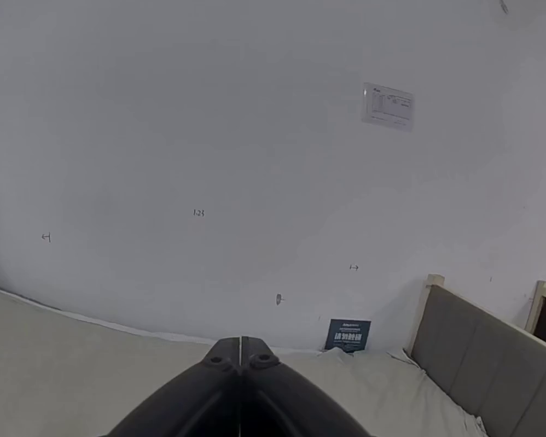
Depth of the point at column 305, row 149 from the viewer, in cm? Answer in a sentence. The distance from the camera to the point at column 305, row 149 is 111.9 centimetres.
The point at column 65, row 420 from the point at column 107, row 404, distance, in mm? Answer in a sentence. The distance from the point at column 65, row 420 to the point at column 107, row 404 is 119 millimetres.
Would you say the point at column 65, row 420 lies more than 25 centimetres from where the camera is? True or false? True.
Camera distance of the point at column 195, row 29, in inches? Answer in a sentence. Measured from the camera, the point at column 195, row 29 is 40.6 inches away.
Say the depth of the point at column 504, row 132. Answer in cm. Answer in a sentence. The camera is separated from the point at column 504, row 132 by 120.1 centimetres.
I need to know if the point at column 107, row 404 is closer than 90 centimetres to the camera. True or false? True.
